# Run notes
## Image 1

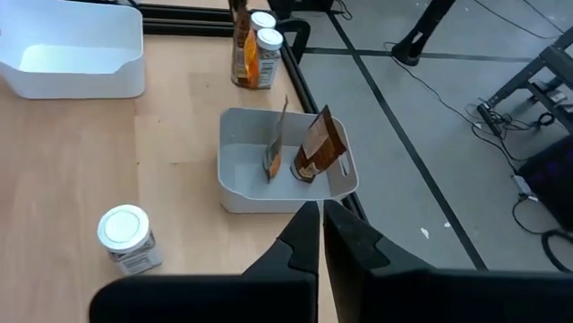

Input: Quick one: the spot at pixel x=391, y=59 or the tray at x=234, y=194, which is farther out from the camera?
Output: The spot at pixel x=391, y=59
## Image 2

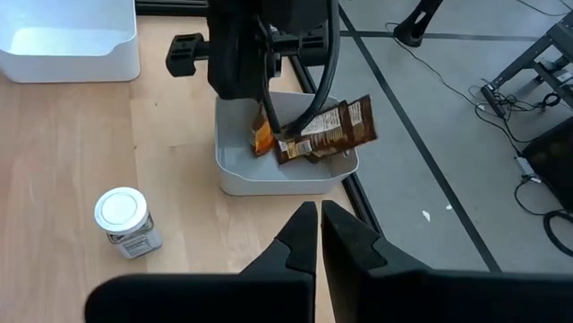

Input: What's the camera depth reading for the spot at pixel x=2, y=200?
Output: 0.34 metres
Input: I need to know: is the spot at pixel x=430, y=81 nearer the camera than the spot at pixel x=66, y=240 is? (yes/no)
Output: No
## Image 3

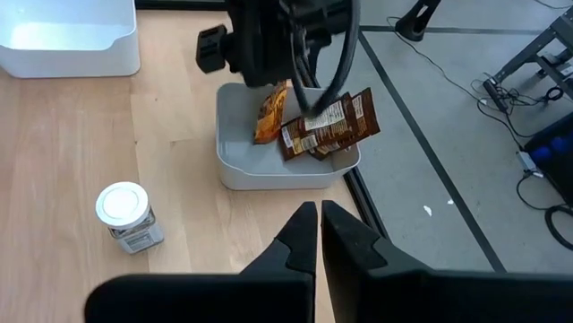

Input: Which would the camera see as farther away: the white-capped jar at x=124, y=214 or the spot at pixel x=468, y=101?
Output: The spot at pixel x=468, y=101
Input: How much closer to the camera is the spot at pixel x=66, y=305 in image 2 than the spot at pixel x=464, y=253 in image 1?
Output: 1.17 metres
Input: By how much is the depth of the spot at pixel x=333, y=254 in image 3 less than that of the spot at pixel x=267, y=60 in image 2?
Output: 0.21 metres
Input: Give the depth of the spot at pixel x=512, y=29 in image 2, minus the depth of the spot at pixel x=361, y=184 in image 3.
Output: 2.43 metres
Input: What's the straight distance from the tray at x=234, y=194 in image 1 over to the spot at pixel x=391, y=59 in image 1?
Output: 2.31 metres
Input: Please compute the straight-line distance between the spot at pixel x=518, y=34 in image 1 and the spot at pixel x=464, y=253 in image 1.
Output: 3.12 metres
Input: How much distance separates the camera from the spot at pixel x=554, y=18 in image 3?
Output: 3.10 metres
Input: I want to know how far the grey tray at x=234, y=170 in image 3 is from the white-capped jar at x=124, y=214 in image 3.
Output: 0.14 metres
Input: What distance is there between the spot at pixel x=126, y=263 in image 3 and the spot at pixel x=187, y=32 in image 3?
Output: 0.43 metres
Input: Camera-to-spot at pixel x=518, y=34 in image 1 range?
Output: 3.26 metres
